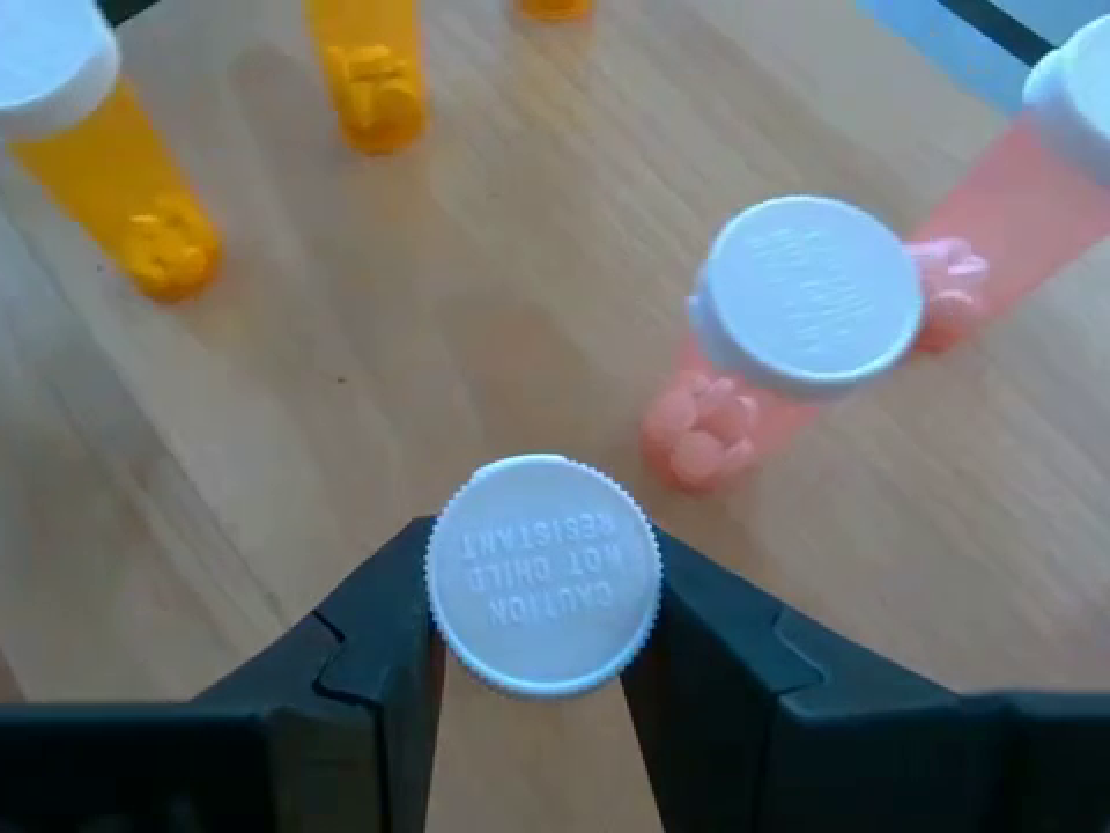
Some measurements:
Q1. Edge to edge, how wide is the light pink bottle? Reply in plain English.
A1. Approximately 2.6 centimetres.

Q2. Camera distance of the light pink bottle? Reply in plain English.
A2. It's roughly 8.1 centimetres from the lens.

